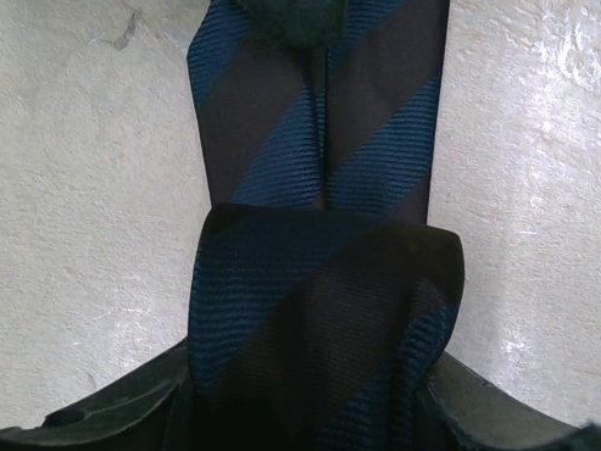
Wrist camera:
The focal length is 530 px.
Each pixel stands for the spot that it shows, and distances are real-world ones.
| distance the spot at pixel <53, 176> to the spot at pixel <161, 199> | 3.3 centimeters |
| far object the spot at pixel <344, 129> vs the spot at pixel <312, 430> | the spot at pixel <344, 129> |
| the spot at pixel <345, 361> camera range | 9.0 centimeters |
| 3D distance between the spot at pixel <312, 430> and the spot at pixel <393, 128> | 8.4 centimeters |
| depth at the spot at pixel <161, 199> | 15.7 centimeters |
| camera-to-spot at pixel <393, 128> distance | 14.3 centimeters |
